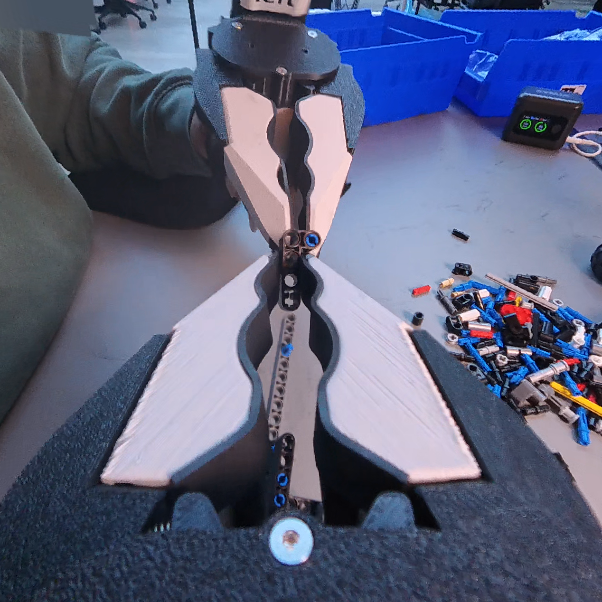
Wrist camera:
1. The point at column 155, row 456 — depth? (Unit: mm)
67 millimetres
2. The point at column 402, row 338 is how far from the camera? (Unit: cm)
9.4 centimetres
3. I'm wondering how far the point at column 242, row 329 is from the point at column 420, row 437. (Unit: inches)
1.9 inches
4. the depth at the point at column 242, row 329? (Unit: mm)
96 millimetres
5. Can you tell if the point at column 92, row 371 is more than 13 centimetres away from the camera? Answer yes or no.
Yes
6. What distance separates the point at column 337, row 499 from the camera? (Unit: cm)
19.7 centimetres
